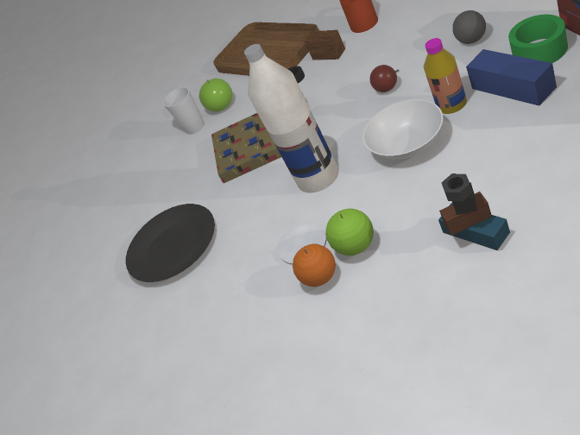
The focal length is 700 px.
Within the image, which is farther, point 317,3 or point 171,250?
point 317,3

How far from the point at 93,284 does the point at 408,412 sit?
2.443 ft

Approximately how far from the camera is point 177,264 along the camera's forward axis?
4.493 ft

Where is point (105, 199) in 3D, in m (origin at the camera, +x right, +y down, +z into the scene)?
(-0.431, -0.041, 1.634)

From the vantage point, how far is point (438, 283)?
43.48 inches

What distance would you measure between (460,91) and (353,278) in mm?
432

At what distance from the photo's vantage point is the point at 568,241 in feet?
3.49

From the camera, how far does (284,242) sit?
1.29m

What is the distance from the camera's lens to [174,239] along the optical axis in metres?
1.43

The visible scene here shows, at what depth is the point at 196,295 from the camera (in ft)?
4.26

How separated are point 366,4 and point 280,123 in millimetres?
549

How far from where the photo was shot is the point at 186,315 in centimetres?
127.4

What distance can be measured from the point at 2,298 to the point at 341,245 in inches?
32.16

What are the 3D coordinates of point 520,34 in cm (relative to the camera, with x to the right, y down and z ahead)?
(44.9, -35.7, 138.7)

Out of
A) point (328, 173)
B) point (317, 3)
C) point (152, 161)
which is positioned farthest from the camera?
point (317, 3)

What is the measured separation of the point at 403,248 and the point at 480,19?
1.827 feet

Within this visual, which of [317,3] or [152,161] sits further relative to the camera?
[317,3]

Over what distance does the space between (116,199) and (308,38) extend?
23.05 inches

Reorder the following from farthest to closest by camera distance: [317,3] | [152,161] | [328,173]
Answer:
[317,3], [152,161], [328,173]

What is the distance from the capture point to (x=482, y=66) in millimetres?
1329

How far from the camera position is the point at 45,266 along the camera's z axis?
1550 millimetres

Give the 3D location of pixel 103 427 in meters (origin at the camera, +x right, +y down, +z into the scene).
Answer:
(-0.314, 0.353, 1.173)
